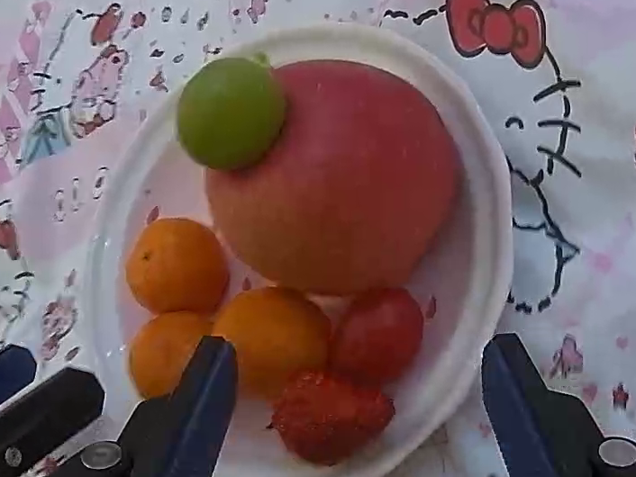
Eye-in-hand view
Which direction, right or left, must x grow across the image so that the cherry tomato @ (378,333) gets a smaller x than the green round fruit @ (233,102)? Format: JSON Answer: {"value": "left"}
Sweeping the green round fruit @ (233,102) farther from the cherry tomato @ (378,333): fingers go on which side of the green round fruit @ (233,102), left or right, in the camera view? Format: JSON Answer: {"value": "right"}
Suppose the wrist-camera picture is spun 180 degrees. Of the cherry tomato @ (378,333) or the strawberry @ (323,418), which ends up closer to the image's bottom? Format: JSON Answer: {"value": "the cherry tomato"}
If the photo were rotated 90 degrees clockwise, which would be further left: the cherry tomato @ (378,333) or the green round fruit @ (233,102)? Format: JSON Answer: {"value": "the cherry tomato"}
